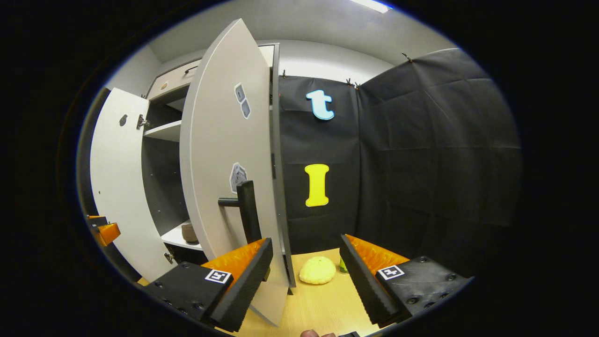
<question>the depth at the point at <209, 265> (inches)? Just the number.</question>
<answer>2.9</answer>
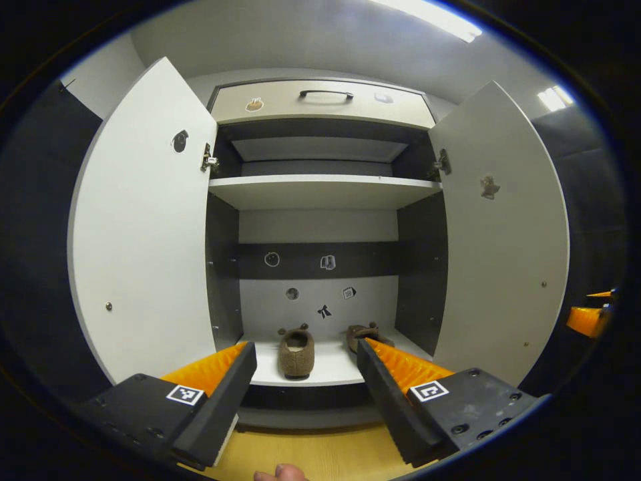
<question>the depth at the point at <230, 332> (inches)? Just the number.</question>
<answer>18.6</answer>
